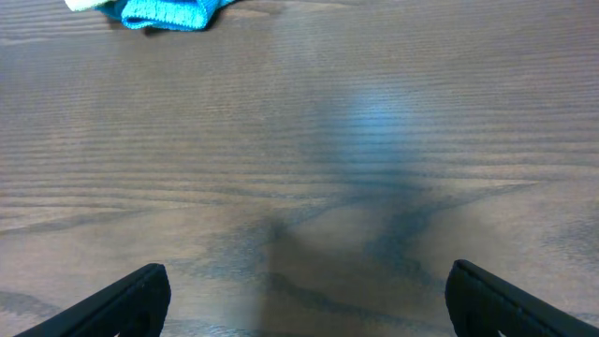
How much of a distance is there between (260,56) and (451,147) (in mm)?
165

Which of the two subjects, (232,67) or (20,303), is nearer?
(20,303)

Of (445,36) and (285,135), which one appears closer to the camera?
(285,135)

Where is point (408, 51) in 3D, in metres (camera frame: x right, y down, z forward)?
(0.085, -0.093, 0.241)

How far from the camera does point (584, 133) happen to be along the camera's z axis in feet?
0.649

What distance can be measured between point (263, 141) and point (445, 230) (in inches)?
5.20

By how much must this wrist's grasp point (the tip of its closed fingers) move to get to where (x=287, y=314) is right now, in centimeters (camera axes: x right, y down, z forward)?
(-0.7, 4.7, 7.4)

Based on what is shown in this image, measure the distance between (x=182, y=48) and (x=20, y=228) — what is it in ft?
0.599

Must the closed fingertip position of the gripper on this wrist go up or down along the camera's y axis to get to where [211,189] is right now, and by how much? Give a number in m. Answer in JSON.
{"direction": "up", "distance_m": 0.020}

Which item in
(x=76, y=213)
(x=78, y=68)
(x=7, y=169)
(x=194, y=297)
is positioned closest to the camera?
(x=194, y=297)

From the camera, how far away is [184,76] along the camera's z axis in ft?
0.828

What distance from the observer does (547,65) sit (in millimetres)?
223

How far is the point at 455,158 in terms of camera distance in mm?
199

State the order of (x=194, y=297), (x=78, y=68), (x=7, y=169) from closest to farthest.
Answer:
(x=194, y=297), (x=7, y=169), (x=78, y=68)

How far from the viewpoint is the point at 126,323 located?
0.245 ft

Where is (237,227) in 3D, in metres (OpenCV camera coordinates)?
(-0.041, 0.037, 0.193)

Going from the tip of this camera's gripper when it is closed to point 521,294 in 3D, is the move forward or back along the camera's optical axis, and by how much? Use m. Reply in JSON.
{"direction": "back", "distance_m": 0.026}

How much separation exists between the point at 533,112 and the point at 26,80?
41.2 cm

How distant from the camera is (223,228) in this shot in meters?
0.194

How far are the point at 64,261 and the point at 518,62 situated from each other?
0.348m

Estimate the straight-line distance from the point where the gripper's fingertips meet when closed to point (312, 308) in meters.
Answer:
0.087

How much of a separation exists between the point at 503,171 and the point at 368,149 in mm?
86

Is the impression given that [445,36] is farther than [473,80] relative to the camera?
Yes

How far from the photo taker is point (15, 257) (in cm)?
19.8

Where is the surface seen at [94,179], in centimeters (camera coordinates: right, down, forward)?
(-15.0, 0.7, 21.8)

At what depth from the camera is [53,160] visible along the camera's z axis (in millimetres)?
229

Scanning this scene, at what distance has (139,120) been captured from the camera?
0.779 feet
